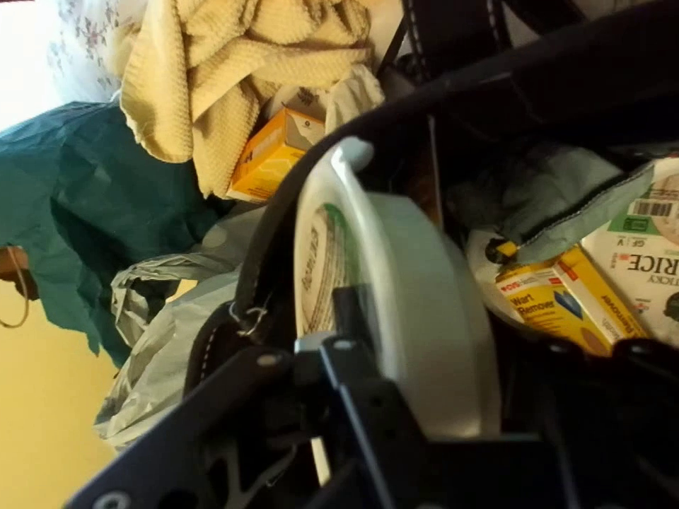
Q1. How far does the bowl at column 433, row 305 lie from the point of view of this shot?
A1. 12.7 cm.

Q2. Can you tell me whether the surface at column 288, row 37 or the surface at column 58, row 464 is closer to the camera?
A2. The surface at column 288, row 37.

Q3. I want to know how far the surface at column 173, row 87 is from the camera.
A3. 44.4 cm.

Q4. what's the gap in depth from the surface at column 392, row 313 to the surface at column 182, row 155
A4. 37.1 cm.

